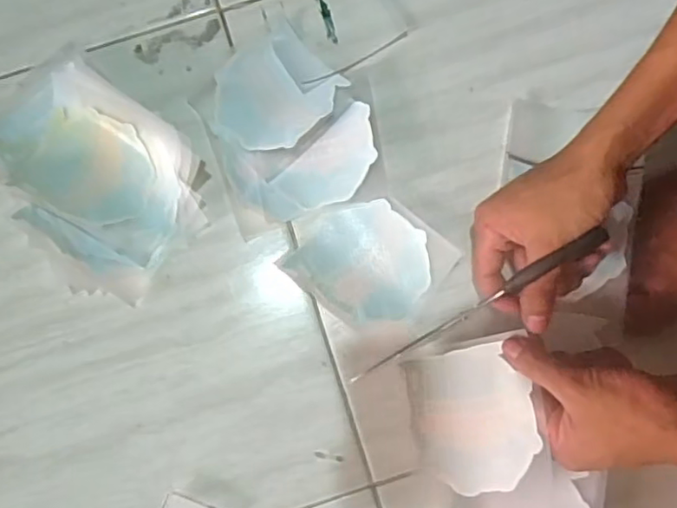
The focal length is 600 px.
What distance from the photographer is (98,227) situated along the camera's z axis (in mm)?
452

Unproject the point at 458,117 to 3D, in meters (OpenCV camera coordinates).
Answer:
(0.097, -0.110, 0.483)

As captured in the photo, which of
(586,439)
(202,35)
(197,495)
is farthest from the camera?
(202,35)

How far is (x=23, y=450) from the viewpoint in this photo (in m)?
0.436

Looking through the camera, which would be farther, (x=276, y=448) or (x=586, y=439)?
(x=276, y=448)

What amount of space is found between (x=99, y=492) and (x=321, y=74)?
0.362 meters

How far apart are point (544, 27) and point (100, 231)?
15.60 inches

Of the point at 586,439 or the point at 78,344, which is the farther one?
the point at 78,344

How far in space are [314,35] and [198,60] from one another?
0.097 metres

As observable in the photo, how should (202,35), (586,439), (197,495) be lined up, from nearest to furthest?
(586,439) → (197,495) → (202,35)

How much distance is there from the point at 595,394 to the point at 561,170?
0.139 metres

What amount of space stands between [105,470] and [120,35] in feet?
1.139

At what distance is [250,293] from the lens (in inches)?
17.90

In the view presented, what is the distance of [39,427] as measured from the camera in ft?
1.440

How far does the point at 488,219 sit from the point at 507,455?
0.524ft

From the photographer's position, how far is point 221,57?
48.1 cm

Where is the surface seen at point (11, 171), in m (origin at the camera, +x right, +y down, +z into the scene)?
(-0.252, -0.064, 0.451)

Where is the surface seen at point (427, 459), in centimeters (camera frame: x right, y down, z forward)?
(6.4, 14.7, 42.7)

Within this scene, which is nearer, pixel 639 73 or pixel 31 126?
pixel 639 73

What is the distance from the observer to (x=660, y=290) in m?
0.430

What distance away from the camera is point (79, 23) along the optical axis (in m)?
0.495

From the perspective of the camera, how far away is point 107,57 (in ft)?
1.590

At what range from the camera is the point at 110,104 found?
1.484 ft
